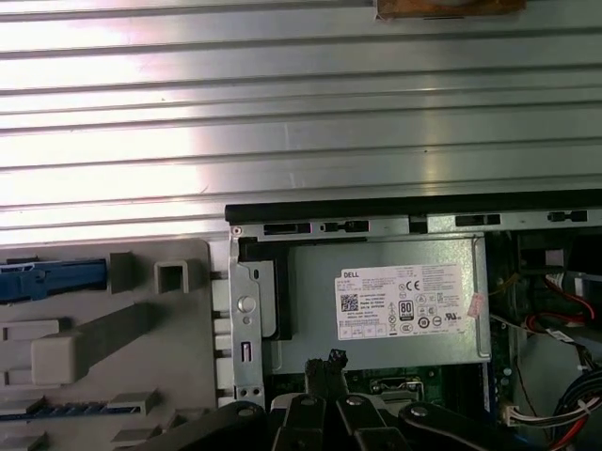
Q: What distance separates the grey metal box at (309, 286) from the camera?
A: 22.2 centimeters
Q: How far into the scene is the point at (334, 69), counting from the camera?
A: 38.6 centimeters
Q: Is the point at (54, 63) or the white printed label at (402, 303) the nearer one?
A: the white printed label at (402, 303)
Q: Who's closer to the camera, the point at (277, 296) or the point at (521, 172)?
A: the point at (277, 296)
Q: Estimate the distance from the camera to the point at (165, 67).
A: 38.2 centimeters
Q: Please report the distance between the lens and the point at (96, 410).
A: 34.6 centimeters
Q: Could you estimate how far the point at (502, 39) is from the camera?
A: 39.0 centimeters
